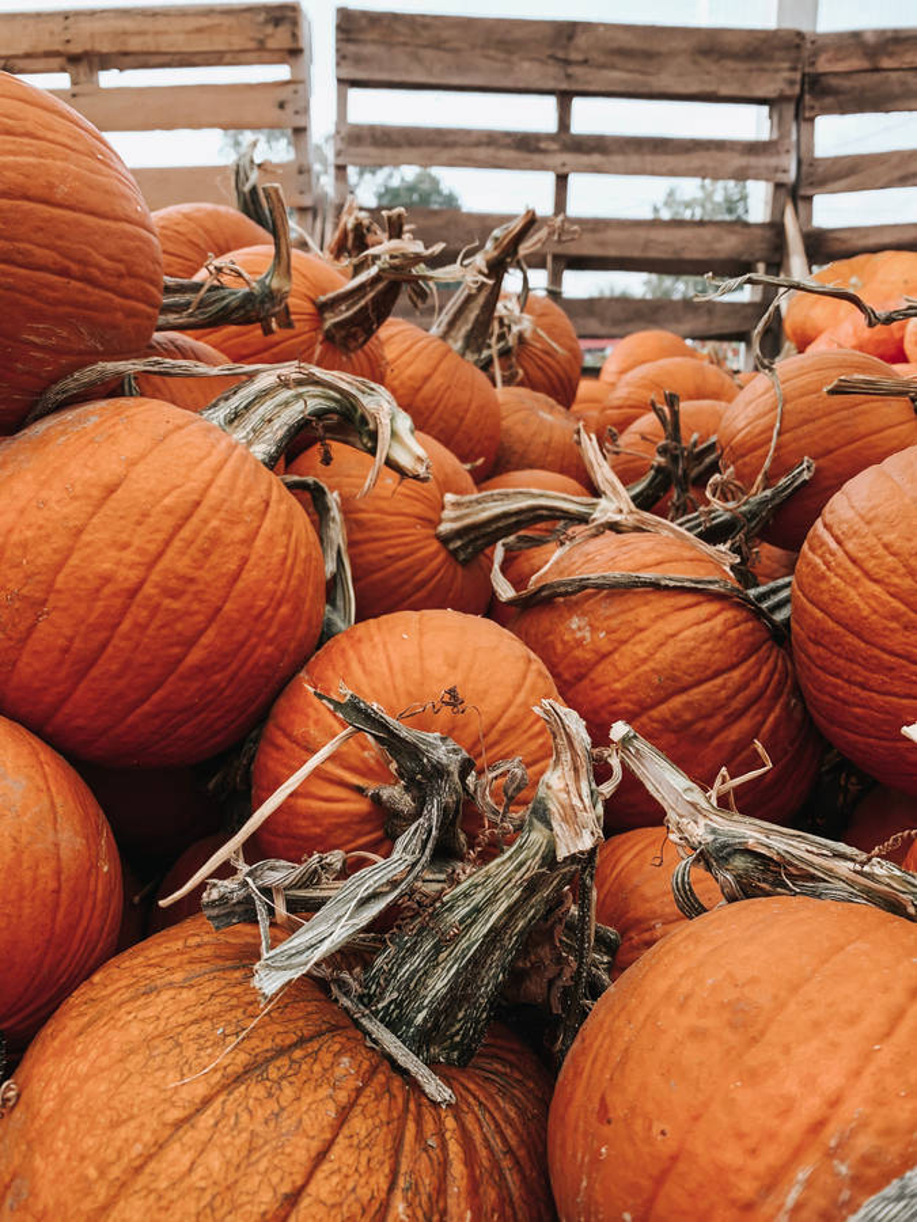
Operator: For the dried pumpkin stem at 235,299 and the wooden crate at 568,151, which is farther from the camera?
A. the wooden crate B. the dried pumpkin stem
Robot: A
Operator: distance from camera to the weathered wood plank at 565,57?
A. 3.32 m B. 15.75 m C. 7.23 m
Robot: A
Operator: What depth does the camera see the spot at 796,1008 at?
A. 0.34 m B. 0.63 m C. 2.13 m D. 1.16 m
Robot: D
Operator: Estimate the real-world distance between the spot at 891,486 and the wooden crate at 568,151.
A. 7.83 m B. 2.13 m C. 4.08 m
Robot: B
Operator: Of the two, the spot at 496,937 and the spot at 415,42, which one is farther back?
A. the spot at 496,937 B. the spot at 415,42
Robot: B
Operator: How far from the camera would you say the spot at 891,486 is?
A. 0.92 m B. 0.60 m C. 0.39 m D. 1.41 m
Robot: D
